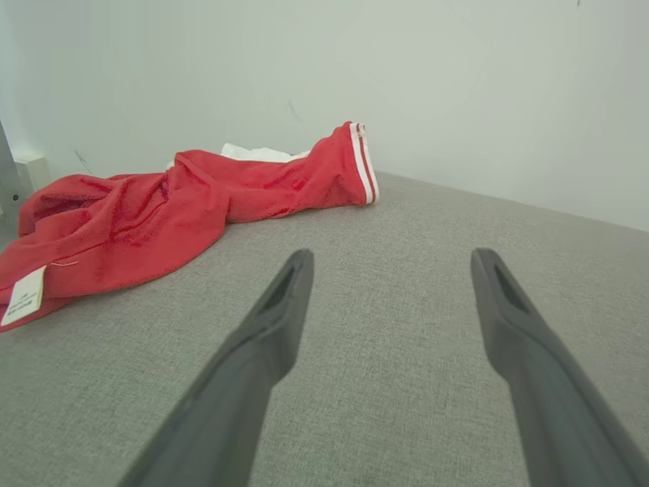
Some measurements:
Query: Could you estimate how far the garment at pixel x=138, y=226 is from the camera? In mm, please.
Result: 315
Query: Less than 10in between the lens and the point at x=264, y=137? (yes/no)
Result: no
